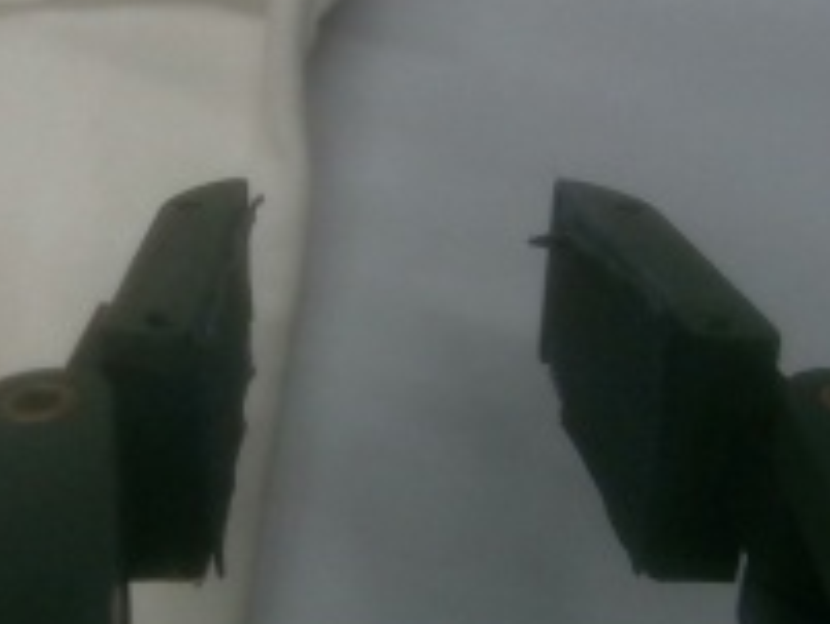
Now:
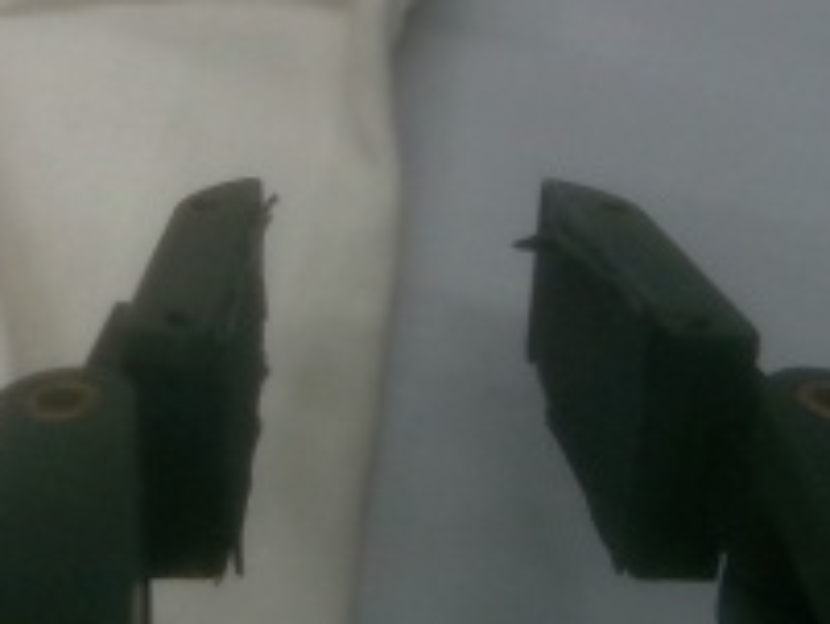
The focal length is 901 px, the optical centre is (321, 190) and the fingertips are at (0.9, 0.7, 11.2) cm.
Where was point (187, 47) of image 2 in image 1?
[112, 53]
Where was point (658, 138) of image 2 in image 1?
[563, 143]
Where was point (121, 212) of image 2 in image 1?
[42, 212]
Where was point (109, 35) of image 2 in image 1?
[37, 40]
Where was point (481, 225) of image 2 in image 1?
[391, 226]
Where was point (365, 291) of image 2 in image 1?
[274, 290]
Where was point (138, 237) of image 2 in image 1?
[55, 236]
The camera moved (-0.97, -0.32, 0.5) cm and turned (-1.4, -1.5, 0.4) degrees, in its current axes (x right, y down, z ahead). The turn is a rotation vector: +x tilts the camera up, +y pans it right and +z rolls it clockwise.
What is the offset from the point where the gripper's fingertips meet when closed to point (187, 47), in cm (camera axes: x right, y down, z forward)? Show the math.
Same point in image 1: (112, 53)
Lens distortion: small
With the camera's turn undone = (112, 53) rotated by (1.4, 1.5, -0.4) degrees = (135, 33)
Parallax in x = 135 - 187 = -52 px
Pixels from centre = 135 - 321 = -186 px
Depth = (focal length * move right - pixels from centre * move ahead) / parallax = (901 * (-0.97) - (-186) * 0.5) / (-52) = (-873.97 - (-93)) / (-52) = -780.97 / (-52) = 15.0 cm
Right of the camera = (x - centre x) * depth / focal length = (187 - 321) * 15.0 / 901 = -2.2 cm
Down from the camera = (y - centre y) * depth / focal length = (47 - 190) * 15.0 / 901 = -2.4 cm
From the fingertips = (right, down, depth) - fingertips = (-2.2, -2.4, 15.0) - (0.9, 0.7, 11.2) = (-3.1, -3.1, 3.8) cm
Between the fingers? no
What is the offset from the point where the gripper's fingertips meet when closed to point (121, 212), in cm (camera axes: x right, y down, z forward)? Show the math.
Same point in image 1: (42, 212)
Lens distortion: small
With the camera's turn undone = (42, 212) rotated by (1.4, 1.5, -0.4) degrees = (68, 192)
Parallax in x = 68 - 121 = -53 px
Pixels from centre = 68 - 321 = -253 px
Depth = (focal length * move right - pixels from centre * move ahead) / parallax = (901 * (-0.97) - (-253) * 0.5) / (-53) = (-873.97 - (-126.5)) / (-53) = -747.47 / (-53) = 14.1 cm
Right of the camera = (x - centre x) * depth / focal length = (121 - 321) * 14.1 / 901 = -3.1 cm
Down from the camera = (y - centre y) * depth / focal length = (212 - 190) * 14.1 / 901 = 0.3 cm
From the fingertips = (right, down, depth) - fingertips = (-3.1, 0.3, 14.1) - (0.9, 0.7, 11.2) = (-4.0, -0.4, 2.9) cm
Between the fingers? no
